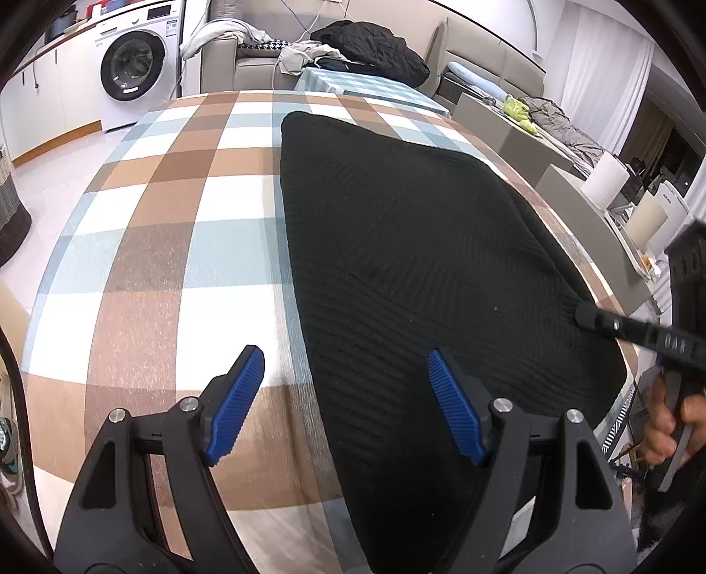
Tell which is farther away: point [219, 431] or point [419, 312]. -> Point [419, 312].
How far is point [419, 312] located from point [419, 325]? Roughly is fine. Don't use digits. -> Eight millimetres.
does point [250, 502] exceed 44 millimetres in distance from the camera -> Yes.
I'm checking: point [567, 384] further than 70 millimetres from the camera? -> Yes.
